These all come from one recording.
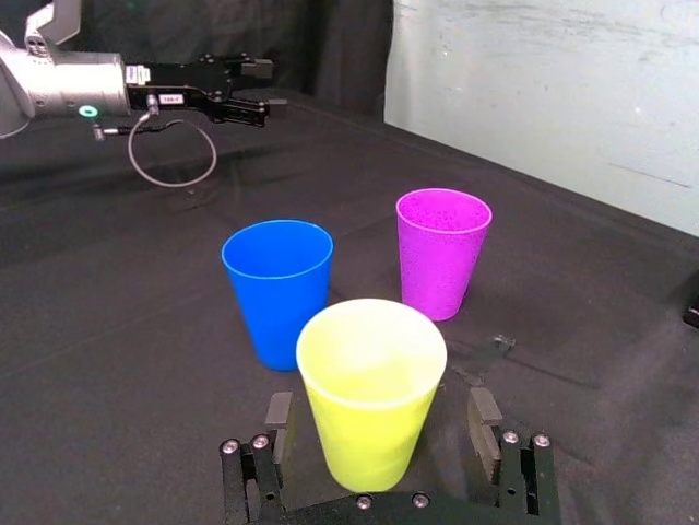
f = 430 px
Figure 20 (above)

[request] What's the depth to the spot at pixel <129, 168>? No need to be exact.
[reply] approx. 55 centimetres
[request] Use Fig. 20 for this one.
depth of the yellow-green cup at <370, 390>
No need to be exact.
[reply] approx. 22 centimetres
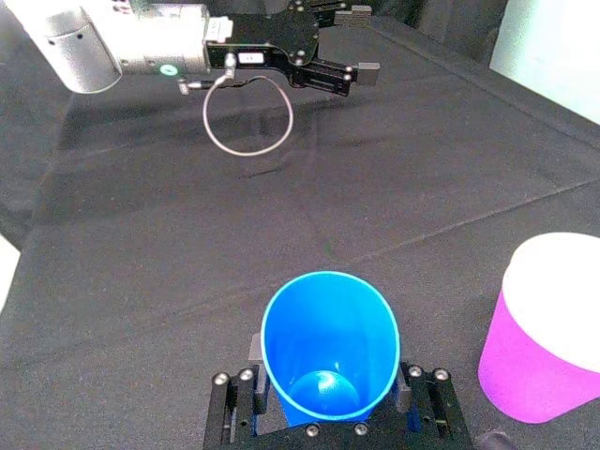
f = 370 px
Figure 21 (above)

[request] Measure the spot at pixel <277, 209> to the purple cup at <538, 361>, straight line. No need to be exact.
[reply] approx. 24 centimetres
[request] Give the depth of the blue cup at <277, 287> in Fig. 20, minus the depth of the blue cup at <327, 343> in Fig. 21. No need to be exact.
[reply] 3 centimetres
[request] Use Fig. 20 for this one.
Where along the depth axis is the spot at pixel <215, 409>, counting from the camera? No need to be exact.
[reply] approx. 25 centimetres
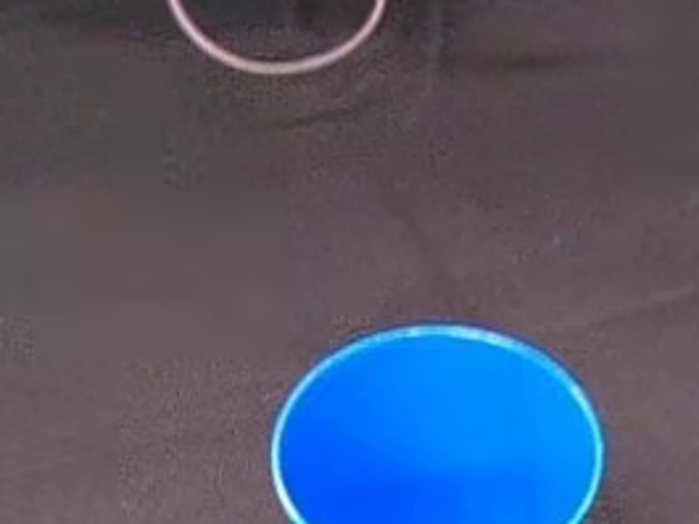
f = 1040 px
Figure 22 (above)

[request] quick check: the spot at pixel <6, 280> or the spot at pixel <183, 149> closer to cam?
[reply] the spot at pixel <6, 280>
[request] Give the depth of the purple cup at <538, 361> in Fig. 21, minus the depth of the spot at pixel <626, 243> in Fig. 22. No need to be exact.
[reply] -21 centimetres
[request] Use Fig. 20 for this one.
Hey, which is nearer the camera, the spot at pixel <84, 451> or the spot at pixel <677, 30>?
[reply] the spot at pixel <84, 451>
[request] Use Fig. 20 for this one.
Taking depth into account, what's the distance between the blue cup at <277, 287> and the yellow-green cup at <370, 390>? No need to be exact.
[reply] approx. 7 centimetres
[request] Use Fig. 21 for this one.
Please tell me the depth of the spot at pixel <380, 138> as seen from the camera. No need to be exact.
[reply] approx. 42 centimetres
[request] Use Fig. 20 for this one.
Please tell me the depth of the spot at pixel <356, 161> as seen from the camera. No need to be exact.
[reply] approx. 58 centimetres
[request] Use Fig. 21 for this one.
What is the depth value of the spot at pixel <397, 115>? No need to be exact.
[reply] approx. 45 centimetres
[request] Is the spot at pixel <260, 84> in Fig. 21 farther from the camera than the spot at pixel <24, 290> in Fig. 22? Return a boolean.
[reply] true
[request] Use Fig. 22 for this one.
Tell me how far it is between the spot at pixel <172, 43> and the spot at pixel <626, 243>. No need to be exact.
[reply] approx. 23 centimetres
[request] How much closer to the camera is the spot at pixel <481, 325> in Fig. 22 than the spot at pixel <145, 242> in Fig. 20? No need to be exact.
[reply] 7 centimetres
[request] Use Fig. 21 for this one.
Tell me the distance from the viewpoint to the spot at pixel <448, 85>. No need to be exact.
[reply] approx. 50 centimetres
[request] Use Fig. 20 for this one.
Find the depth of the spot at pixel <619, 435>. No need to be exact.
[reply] approx. 24 centimetres
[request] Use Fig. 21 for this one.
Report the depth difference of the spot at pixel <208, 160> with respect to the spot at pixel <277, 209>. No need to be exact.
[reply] approx. 7 centimetres
